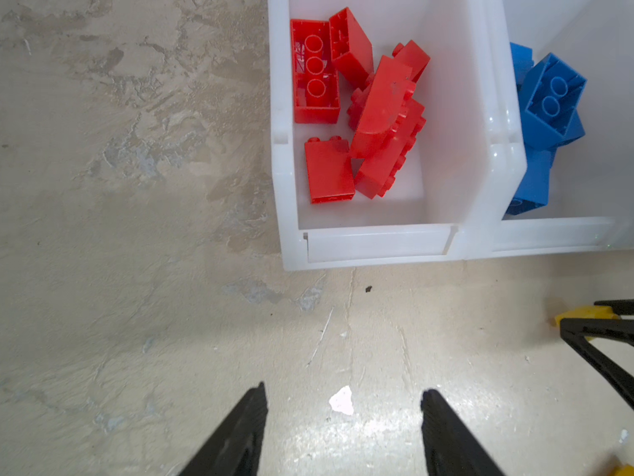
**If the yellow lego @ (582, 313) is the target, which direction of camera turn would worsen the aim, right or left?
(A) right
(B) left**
B

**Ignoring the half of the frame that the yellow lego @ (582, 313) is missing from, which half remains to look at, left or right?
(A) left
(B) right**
B

